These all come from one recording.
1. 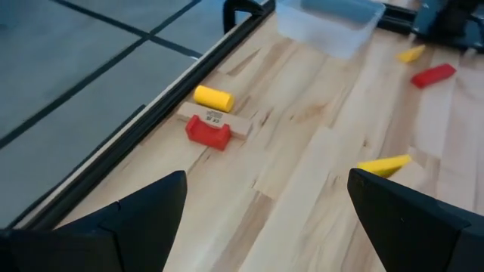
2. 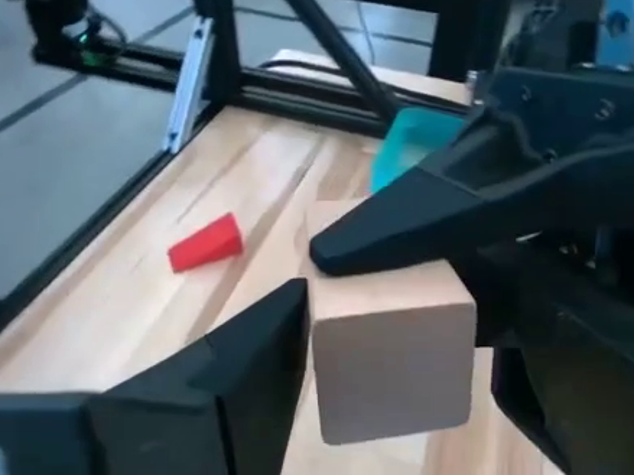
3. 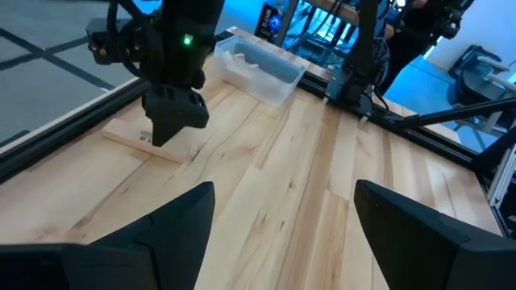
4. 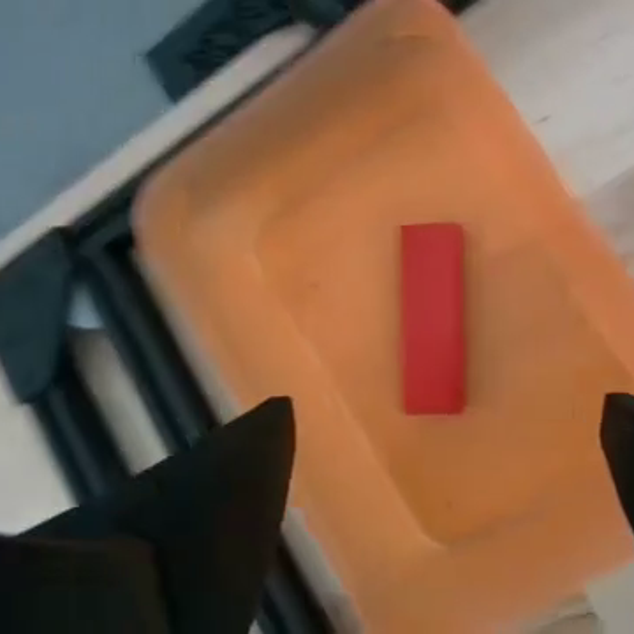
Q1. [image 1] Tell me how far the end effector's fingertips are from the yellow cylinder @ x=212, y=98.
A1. 311 millimeters

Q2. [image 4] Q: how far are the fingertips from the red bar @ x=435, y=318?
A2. 121 millimeters

